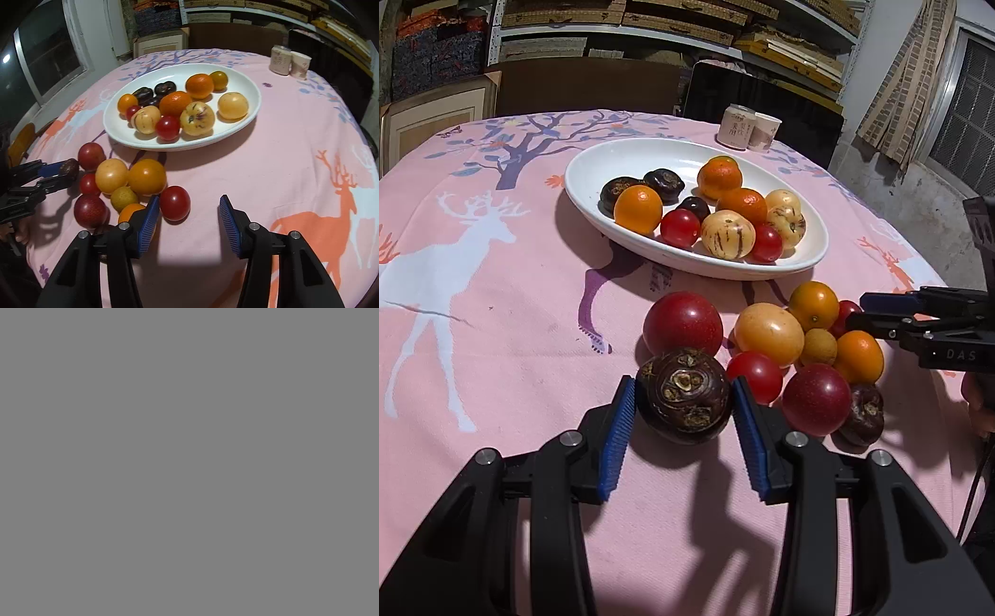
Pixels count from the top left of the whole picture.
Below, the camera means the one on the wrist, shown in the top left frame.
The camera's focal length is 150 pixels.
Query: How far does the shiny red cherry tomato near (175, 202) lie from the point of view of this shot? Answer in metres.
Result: About 0.117 metres.
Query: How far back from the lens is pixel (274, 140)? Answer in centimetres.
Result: About 17.3 centimetres.
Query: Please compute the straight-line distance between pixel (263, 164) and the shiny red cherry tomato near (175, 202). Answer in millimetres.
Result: About 106 millimetres.
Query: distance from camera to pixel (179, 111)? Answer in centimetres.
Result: About 17.2 centimetres.
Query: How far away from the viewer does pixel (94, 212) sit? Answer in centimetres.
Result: About 11.4 centimetres.
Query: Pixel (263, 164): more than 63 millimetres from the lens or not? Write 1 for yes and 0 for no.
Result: 1
